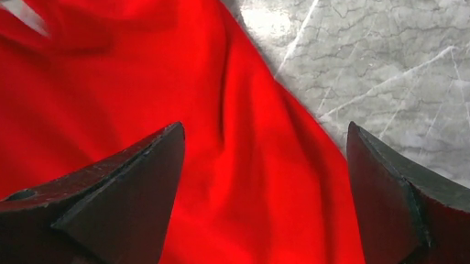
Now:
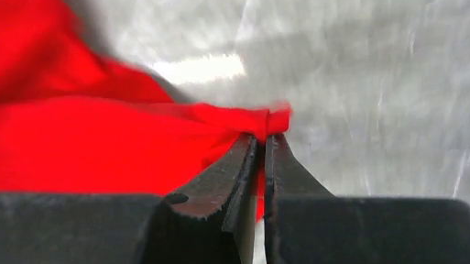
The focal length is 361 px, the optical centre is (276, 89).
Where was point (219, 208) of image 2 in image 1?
on the gripper
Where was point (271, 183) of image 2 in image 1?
on the gripper
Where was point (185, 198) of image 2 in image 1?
on the gripper
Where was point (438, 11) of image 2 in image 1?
out of view
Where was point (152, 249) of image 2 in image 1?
on the gripper
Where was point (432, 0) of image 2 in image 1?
out of view
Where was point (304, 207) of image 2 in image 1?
on the gripper
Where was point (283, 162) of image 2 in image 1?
on the gripper
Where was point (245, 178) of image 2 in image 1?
on the gripper
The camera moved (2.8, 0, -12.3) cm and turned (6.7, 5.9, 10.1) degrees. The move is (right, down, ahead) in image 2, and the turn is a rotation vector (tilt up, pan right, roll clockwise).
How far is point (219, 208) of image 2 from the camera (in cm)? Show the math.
In image 1: it moves with the camera, so can't triangulate
Depth ~ 6.6 cm
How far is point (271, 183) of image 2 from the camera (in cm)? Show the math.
In image 1: it moves with the camera, so can't triangulate
Depth ~ 8.5 cm
